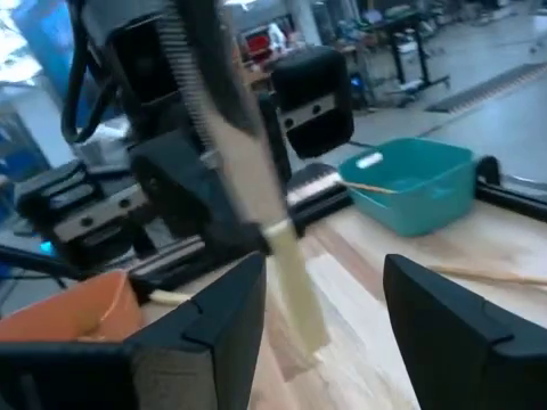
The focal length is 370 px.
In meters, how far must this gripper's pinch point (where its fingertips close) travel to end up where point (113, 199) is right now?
0.141

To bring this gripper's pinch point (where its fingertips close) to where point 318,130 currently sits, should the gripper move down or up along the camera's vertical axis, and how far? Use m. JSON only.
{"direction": "up", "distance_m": 0.065}

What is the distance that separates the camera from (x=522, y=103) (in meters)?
3.266

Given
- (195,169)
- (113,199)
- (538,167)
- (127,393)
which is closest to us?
(127,393)

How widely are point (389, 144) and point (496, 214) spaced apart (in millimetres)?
238

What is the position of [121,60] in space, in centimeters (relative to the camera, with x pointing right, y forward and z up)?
(-7.3, 18.2, 7.0)

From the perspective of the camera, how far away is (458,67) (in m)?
4.928

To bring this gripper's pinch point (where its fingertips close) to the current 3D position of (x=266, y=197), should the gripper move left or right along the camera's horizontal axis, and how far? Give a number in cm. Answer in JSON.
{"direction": "left", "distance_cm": 1.9}

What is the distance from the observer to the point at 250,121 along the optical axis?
0.108 meters

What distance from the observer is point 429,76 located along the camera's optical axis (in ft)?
15.032

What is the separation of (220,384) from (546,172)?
8.620ft

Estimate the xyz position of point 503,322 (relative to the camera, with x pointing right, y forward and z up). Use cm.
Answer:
(4.1, 6.3, -2.1)

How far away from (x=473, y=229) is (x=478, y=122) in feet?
10.891

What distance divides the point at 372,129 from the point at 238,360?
163.58 inches

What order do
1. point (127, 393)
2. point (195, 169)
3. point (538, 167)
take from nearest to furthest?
point (127, 393) → point (195, 169) → point (538, 167)

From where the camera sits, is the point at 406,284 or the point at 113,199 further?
the point at 113,199

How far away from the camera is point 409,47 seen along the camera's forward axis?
176.90 inches

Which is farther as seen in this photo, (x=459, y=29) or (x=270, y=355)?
(x=459, y=29)

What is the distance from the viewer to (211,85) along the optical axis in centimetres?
9.9

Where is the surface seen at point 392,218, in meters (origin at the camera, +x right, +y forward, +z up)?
(0.166, 0.505, -0.018)

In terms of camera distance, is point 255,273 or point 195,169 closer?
point 255,273

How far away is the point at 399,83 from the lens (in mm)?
4626

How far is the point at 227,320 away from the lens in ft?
0.221

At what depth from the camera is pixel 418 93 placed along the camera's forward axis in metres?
4.435

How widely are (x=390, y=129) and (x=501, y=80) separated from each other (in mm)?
1474

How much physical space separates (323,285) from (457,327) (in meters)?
0.432

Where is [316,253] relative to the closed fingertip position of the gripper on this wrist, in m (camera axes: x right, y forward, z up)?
(0.050, 0.458, -0.055)
